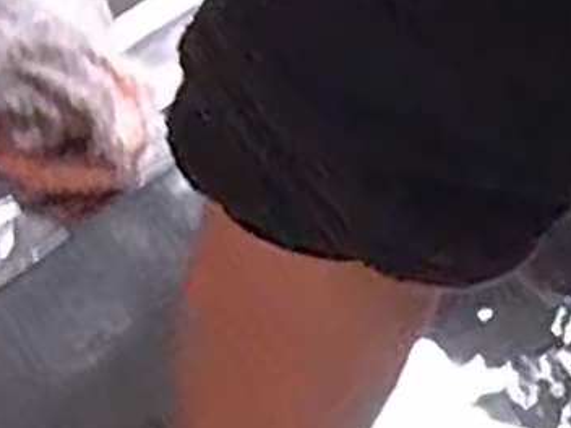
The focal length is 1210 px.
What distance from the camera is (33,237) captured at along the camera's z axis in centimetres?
43.2

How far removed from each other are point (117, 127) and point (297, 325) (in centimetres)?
9.5

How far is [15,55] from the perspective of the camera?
0.422 m

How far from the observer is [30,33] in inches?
16.86

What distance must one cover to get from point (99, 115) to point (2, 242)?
57mm

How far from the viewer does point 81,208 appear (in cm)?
44.2

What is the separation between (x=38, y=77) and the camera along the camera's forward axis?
424mm

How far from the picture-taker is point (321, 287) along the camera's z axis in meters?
0.398

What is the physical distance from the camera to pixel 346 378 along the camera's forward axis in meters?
0.405

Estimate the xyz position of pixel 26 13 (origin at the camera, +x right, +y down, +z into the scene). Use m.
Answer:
(-0.092, -0.072, 0.438)

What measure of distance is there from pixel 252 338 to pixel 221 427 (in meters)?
0.032

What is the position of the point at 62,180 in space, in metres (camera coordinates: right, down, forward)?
(-0.080, -0.012, 0.440)

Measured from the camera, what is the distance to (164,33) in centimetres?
49.5

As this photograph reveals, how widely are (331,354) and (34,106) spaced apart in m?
0.134

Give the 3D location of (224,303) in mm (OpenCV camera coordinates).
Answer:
(-20, 30, 400)

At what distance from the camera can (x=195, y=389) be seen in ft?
1.329
